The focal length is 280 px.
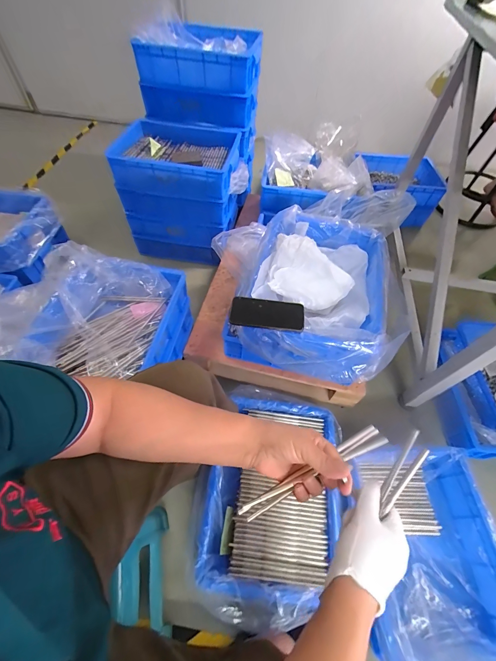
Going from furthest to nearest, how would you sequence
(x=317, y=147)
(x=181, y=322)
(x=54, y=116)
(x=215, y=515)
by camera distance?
1. (x=54, y=116)
2. (x=317, y=147)
3. (x=181, y=322)
4. (x=215, y=515)

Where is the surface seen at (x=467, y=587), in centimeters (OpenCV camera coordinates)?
(51.4, 60.2, 66.3)

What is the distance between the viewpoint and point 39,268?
1.16 m

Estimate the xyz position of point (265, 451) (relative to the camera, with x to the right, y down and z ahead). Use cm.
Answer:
(2.2, 14.8, 34.4)

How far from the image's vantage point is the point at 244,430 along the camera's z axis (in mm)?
351

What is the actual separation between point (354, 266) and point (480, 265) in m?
1.26

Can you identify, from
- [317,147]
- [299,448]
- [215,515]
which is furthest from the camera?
[317,147]

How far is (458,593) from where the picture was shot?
659mm

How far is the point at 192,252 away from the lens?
1.18m

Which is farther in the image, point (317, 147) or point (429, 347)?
point (317, 147)

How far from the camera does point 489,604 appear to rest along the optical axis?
0.65 meters

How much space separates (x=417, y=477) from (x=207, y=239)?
104.9cm

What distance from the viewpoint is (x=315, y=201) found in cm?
104.3

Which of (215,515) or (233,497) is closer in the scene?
(215,515)

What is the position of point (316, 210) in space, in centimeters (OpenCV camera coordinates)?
(24.2, -42.4, 99.6)

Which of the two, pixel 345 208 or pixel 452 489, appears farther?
pixel 345 208

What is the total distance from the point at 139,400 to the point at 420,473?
2.721ft

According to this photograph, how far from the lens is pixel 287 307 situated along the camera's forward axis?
636 millimetres

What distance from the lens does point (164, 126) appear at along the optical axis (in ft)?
3.40

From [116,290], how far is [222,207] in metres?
0.48

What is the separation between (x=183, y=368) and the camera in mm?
463

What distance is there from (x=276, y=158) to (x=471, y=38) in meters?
0.63

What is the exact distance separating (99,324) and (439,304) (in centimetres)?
98.2
